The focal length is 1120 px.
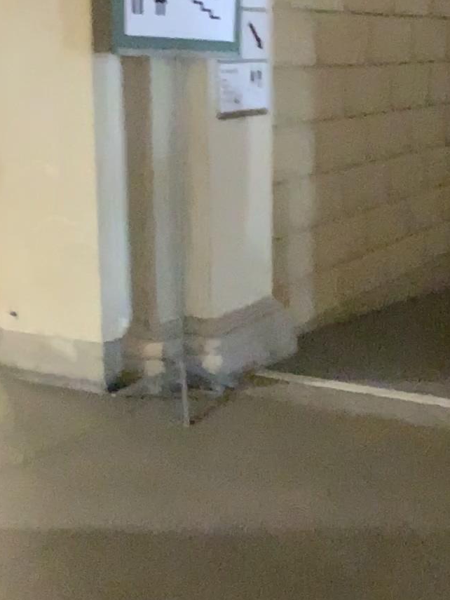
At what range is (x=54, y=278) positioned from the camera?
4.87m

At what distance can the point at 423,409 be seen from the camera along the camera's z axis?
4504 mm

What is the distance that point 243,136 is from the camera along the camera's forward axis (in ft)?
15.8

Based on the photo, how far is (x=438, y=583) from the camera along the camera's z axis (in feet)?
10.2

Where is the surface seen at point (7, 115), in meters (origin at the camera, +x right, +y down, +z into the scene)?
(-0.90, -0.77, 4.76)

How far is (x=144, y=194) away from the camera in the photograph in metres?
4.79

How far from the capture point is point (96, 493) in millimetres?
3786

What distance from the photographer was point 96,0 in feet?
14.5

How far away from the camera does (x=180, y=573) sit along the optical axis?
321 cm

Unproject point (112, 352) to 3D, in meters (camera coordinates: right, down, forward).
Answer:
(-0.48, 0.22, 4.85)

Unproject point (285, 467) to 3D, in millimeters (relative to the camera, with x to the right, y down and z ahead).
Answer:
(217, 595, 3977)

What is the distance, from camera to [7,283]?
16.5 ft
